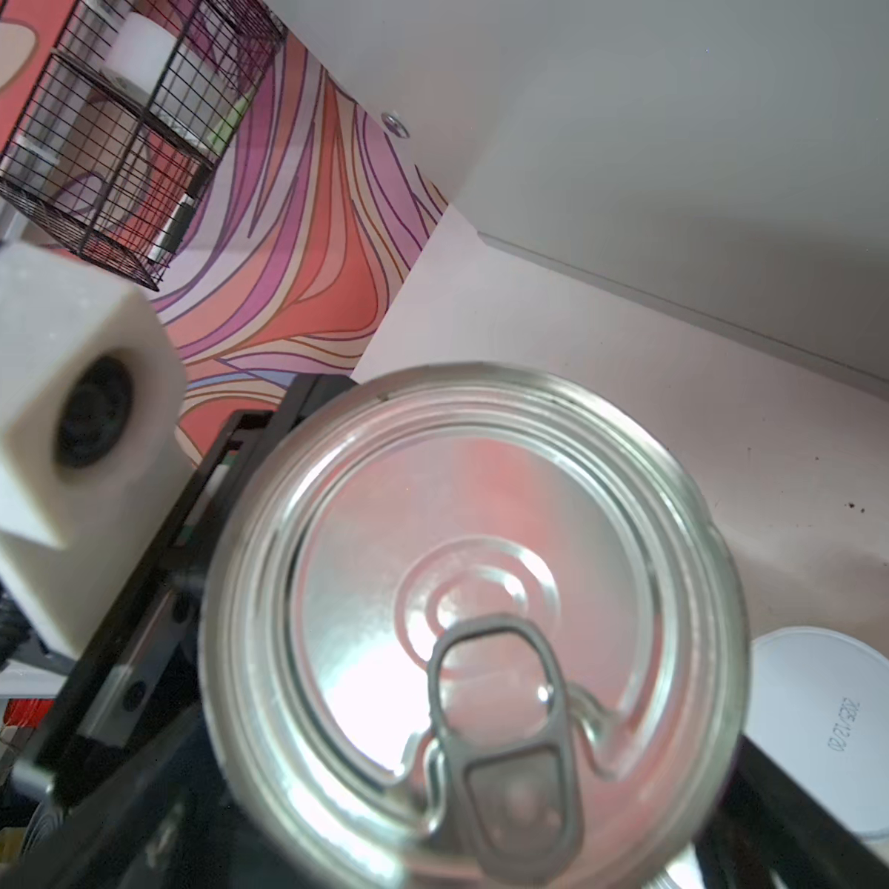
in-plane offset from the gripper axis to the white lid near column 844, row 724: Right 166 mm, down 102 mm
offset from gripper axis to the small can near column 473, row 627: Right 5 mm, up 29 mm
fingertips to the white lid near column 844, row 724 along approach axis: 71 mm
